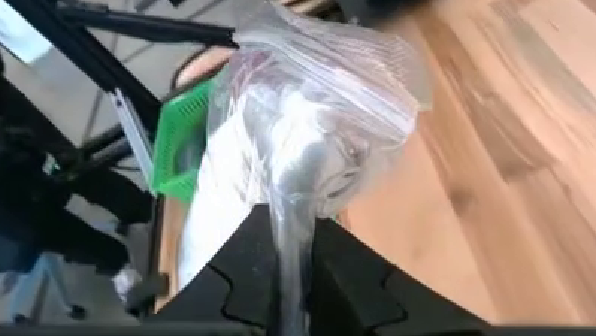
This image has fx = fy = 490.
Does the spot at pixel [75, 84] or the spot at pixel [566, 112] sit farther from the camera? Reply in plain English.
the spot at pixel [75, 84]
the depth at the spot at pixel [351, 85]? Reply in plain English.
130 millimetres from the camera.
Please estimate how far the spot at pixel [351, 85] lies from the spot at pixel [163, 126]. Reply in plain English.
~518 millimetres
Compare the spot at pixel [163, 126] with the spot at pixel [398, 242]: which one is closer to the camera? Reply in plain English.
Pretty sure it's the spot at pixel [398, 242].
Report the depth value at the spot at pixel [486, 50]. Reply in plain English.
Depth: 490 millimetres.
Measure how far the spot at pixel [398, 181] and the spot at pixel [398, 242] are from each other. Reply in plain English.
Just about 62 millimetres.
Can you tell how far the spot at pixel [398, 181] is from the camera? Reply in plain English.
454 millimetres from the camera.
